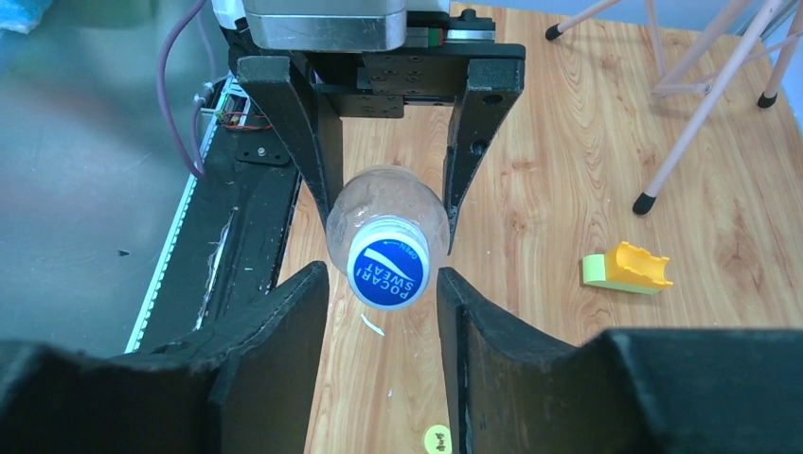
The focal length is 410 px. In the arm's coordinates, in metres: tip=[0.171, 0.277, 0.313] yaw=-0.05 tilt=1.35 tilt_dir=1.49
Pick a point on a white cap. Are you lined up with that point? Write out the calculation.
White cap: pixel (388, 253)
Where the gripper would land if lowered vertically: (381, 273)
Offset right in the image ≈ 0.002 m
Offset up in the image ≈ 0.003 m
Image right, in the arm's axes = (cos(yaw), sin(yaw)) = (cos(-0.05), sin(-0.05)) = (0.999, -0.050)
Image up, in the arm's axes = (-sin(yaw), cos(yaw)) = (0.050, 0.999)
Move = offset right * image right + offset up * image up = 0.002 * (0.999, -0.050) + 0.003 * (0.050, 0.999) = (0.002, 0.003) m
New position = tip + move = (0.171, 0.277) + (0.002, 0.003) = (0.173, 0.280) m
Distance to move = sqrt(0.002^2 + 0.003^2) = 0.004 m
Lined up (within 0.02 m)? 0.004 < 0.02, so yes
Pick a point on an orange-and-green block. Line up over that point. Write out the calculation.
Orange-and-green block: pixel (626, 270)
Where the gripper would land if lowered vertically: (381, 273)
Offset right in the image ≈ 0.264 m
Offset up in the image ≈ 0.097 m
Image right, in the arm's axes = (cos(yaw), sin(yaw)) = (cos(-0.05), sin(-0.05)) = (0.999, -0.050)
Image up, in the arm's axes = (-sin(yaw), cos(yaw)) = (0.050, 0.999)
Move = offset right * image right + offset up * image up = 0.264 * (0.999, -0.050) + 0.097 * (0.050, 0.999) = (0.269, 0.084) m
New position = tip + move = (0.171, 0.277) + (0.269, 0.084) = (0.440, 0.361) m
Distance to move = sqrt(0.269^2 + 0.084^2) = 0.282 m
Lined up before the move (within 0.02 m)? 0.282 >= 0.02, so no
